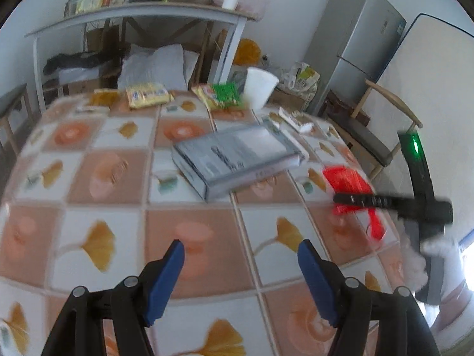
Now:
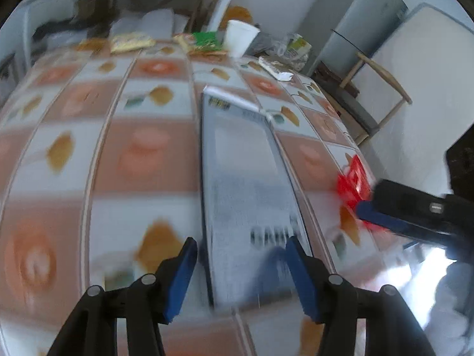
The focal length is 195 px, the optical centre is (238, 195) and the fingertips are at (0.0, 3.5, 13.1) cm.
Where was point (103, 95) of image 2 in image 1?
[132, 172]
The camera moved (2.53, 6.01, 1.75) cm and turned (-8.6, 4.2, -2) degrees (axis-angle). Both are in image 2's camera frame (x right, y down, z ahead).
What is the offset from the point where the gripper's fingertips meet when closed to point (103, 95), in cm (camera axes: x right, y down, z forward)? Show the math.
In image 1: (132, 172)
Lens distortion: too large to triangulate
Estimated depth ~ 17.2 cm
Right of the camera ~ -16.5 cm
Down from the camera ~ -12.2 cm
Offset = (right, down, depth) - fingertips = (-16.5, -12.2, 17.2) - (0.0, 3.5, 13.1) = (-16.5, -15.7, 4.1) cm
Is that point where the fingertips would close? no
